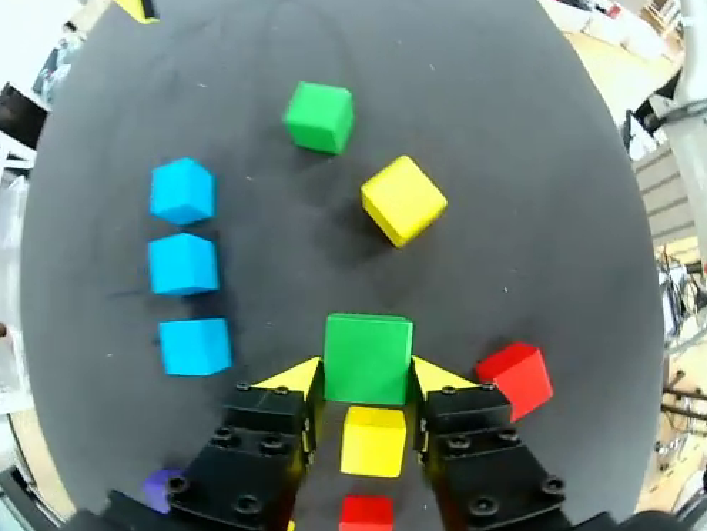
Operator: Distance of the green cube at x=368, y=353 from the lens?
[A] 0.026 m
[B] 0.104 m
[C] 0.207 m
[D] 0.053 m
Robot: [B]
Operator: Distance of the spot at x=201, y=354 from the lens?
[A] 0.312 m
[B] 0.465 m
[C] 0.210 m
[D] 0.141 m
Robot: [D]
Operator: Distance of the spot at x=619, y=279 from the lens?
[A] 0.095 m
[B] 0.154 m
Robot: [B]
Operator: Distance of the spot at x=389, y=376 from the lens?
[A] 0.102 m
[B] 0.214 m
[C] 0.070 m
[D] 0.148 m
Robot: [A]
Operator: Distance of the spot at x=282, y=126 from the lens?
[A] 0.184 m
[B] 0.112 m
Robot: [A]
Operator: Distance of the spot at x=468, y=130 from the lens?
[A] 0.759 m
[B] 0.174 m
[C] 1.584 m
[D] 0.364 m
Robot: [B]
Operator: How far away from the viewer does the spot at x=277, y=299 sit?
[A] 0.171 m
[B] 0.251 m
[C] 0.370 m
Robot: [A]
